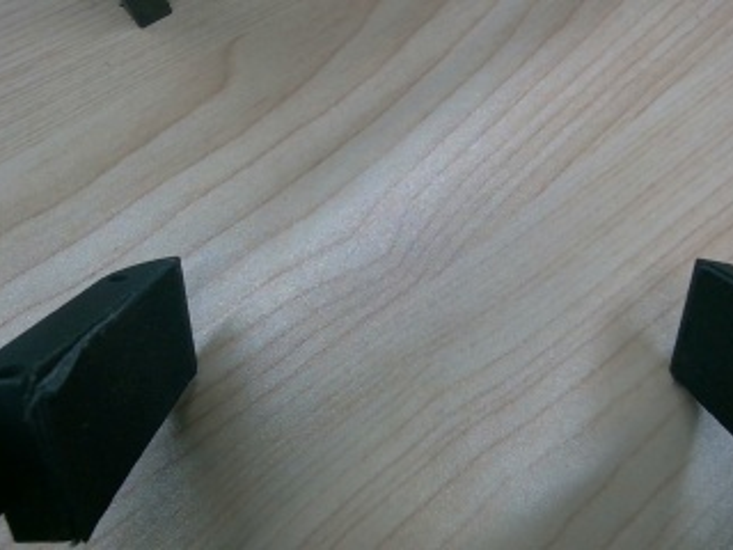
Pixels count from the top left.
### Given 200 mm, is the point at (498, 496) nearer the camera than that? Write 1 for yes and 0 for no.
1

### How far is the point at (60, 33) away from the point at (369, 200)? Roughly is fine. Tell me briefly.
roughly 132 mm

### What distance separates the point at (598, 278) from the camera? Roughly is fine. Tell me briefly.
137 mm.

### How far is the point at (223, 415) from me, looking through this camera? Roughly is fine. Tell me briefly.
Somewhere near 129 mm.

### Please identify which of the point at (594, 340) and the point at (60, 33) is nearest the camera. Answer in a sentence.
The point at (594, 340) is in front.

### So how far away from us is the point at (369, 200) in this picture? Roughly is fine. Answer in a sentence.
That's 150 mm.

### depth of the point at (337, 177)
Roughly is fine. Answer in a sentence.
That's 153 mm.

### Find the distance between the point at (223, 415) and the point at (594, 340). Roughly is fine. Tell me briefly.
Looks like 100 mm.

